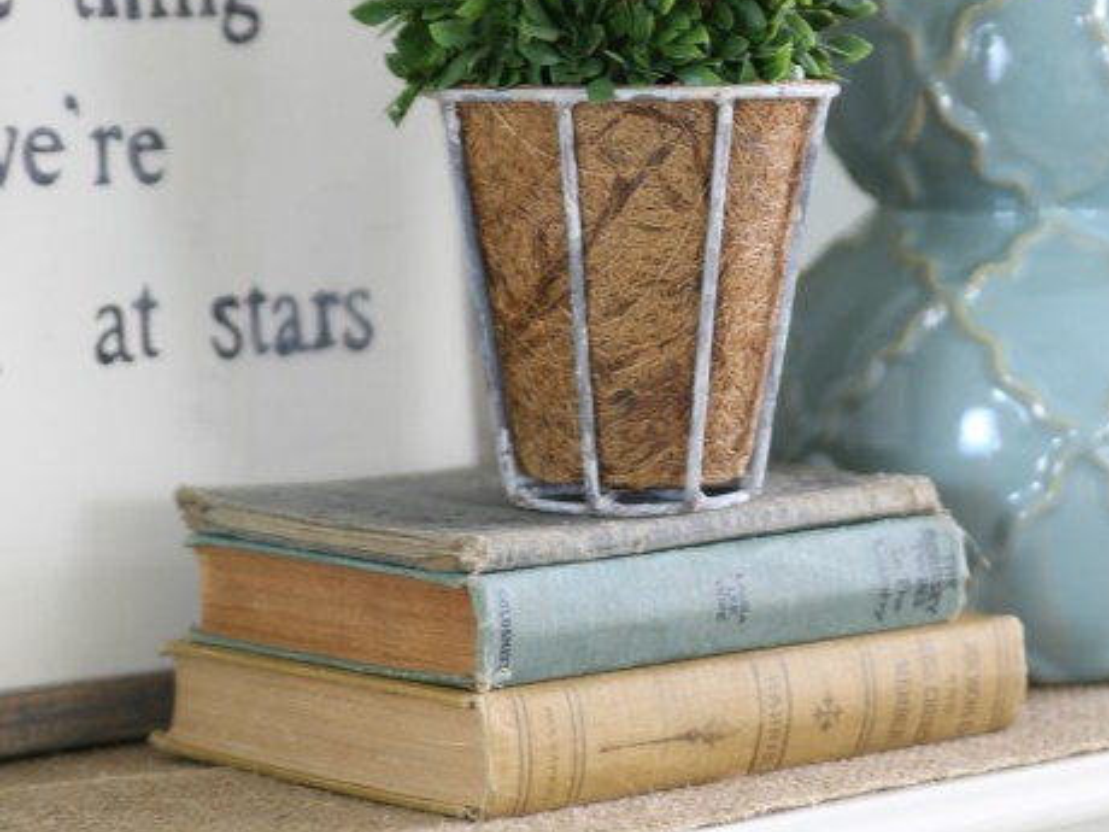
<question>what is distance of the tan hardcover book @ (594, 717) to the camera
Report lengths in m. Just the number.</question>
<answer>1.019</answer>
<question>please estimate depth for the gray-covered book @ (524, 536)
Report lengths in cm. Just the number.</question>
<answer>101.9</answer>
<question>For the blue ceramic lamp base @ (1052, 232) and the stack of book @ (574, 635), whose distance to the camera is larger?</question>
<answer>blue ceramic lamp base</answer>
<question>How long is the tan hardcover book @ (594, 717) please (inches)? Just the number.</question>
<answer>9.5</answer>
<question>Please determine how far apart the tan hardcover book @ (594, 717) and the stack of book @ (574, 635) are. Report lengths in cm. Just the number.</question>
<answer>2.3</answer>
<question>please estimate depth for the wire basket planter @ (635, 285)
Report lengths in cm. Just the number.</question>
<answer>104.8</answer>
